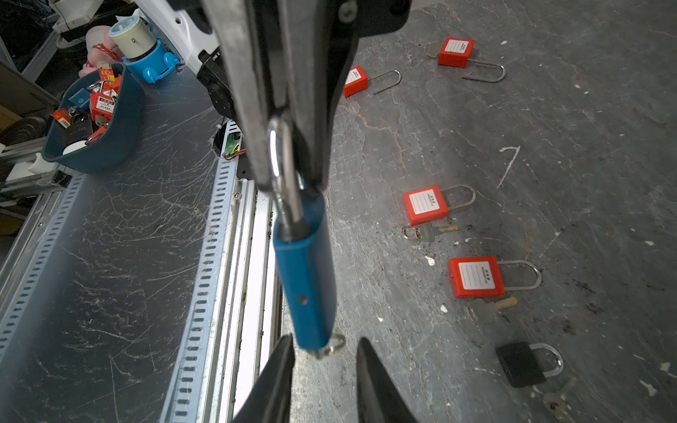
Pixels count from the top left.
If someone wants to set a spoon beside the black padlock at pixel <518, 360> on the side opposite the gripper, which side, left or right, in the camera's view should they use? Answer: Right
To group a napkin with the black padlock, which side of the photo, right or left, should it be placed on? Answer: Right
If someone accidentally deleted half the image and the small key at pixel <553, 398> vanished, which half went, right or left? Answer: Right
